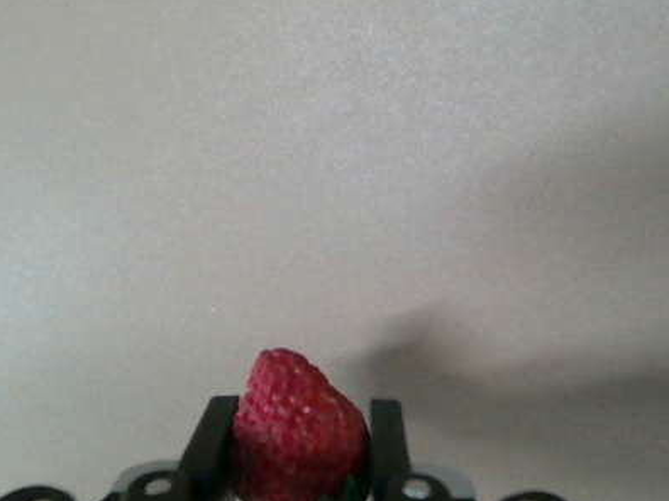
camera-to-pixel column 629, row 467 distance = 169 millimeters
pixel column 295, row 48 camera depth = 182 millimeters
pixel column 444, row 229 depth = 175 millimeters
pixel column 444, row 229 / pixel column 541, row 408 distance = 54 millimeters
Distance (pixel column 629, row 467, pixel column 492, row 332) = 48 millimeters
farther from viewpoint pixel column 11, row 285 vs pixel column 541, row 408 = pixel column 11, row 285
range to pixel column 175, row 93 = 201 millimeters
